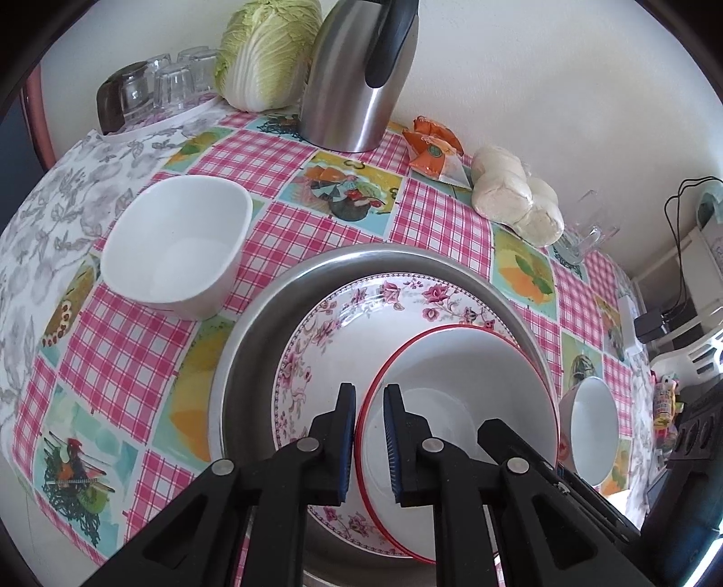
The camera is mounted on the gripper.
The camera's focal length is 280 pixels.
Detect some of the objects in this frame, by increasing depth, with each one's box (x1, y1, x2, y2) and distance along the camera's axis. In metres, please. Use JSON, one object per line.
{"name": "large metal bowl", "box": [208, 243, 555, 587], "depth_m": 0.121}
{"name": "floral plate", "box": [272, 273, 516, 558], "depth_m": 0.178}
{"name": "small white cup", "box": [101, 175, 253, 320], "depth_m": 0.200}
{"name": "clear drinking glass", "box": [554, 190, 620, 265], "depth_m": 0.297}
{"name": "orange snack packet", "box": [402, 130, 471, 190], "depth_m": 0.304}
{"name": "orange snack packet", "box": [414, 116, 464, 157], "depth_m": 0.338}

